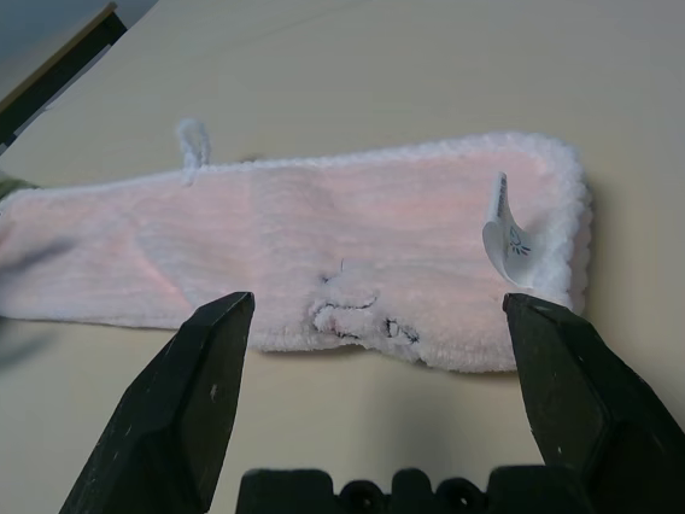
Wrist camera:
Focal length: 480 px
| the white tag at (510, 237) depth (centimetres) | 15 |
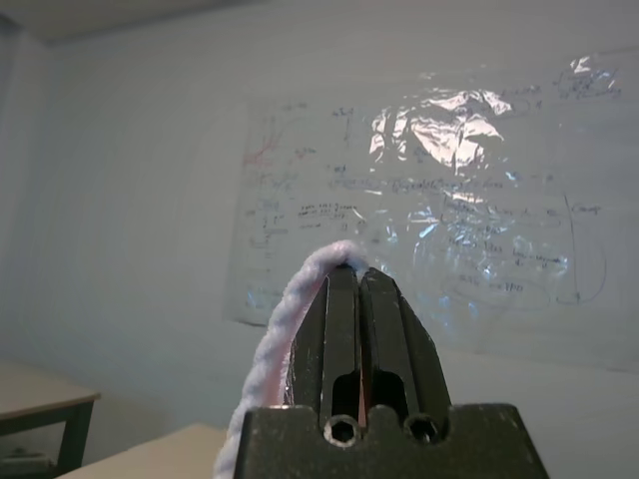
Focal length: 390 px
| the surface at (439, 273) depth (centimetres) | 112 |
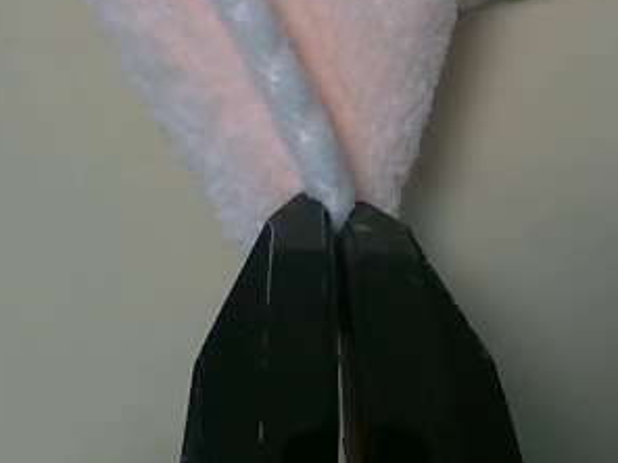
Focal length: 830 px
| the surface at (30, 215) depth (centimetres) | 14 |
